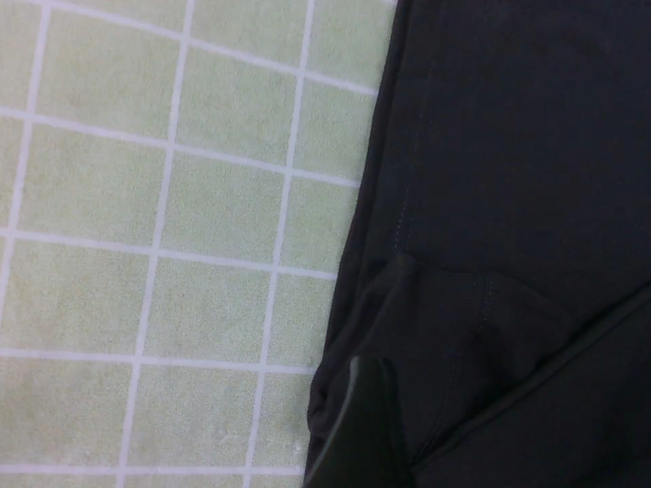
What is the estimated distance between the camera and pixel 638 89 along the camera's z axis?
320 mm

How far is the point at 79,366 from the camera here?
219 millimetres

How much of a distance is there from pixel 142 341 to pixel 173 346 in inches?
0.46

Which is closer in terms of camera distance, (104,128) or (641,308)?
(104,128)

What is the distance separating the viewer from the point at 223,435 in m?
0.240

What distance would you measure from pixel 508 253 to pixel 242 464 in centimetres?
15.2

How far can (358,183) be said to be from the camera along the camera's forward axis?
0.266 m

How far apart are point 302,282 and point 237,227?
3.6 cm

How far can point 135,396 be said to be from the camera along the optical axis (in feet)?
0.743

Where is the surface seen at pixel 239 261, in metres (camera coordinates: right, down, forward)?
(-0.035, 0.007, 0.243)

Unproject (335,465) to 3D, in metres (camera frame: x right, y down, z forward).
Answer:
(0.001, 0.030, 0.082)

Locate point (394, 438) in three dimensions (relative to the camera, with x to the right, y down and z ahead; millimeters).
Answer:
(10, 28, 88)

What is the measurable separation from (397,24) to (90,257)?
0.163m

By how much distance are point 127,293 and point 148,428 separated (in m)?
0.051

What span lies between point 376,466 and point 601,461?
25.1 centimetres

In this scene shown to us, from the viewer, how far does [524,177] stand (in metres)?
0.295

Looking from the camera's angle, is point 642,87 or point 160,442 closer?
point 160,442

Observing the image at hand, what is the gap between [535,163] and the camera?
0.297 metres

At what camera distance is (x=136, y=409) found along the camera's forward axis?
227mm

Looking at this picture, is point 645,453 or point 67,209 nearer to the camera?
point 67,209

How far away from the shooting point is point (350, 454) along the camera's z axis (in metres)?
0.084
